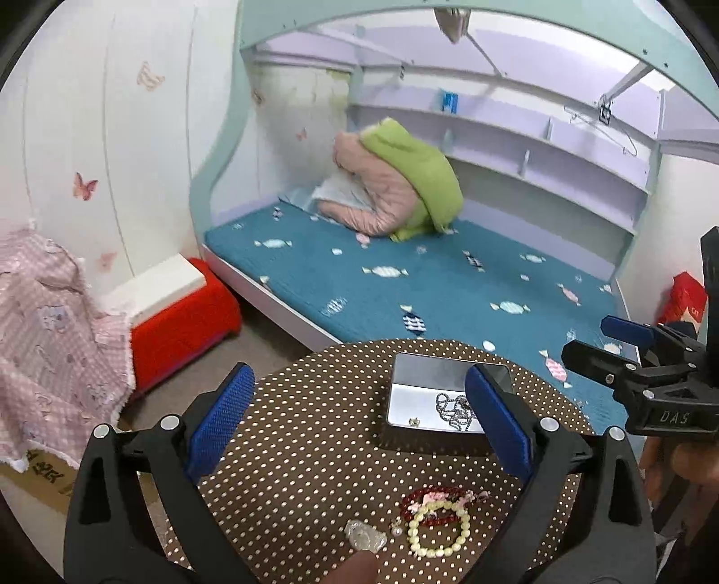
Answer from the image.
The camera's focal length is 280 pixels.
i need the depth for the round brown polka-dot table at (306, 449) 26.6 centimeters.
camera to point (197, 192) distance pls 109.6 centimeters.
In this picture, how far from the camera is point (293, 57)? 107.3 centimeters.
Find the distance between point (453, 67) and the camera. 113.2 centimeters.
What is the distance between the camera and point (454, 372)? 31.2 centimeters.
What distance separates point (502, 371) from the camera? 28.9 centimeters.
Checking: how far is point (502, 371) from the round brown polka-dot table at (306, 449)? 24.4 centimeters.
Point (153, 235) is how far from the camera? 100.0 centimeters.
